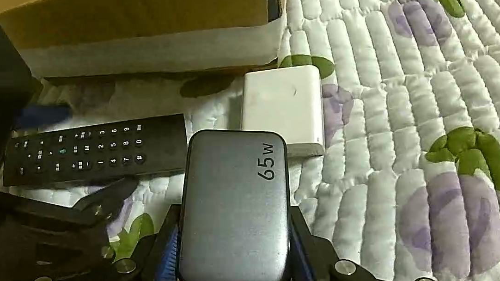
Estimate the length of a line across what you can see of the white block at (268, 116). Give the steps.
Physical size ~ 5.0 cm
Edges: (239, 118), (323, 113)
Apparent size = sqrt((323 - 239)**2 + (118 - 113)**2) = 84 px
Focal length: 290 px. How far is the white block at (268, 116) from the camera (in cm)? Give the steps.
Distance = focal length * physical size / apparent size = 290 * 5.0 / 84 = 17.3 cm
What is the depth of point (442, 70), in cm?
13.5
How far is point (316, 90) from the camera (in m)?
0.164
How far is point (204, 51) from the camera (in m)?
0.172
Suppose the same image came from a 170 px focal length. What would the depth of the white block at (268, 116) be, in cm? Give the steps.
Distance = focal length * physical size / apparent size = 170 * 5.0 / 84 = 10.1 cm
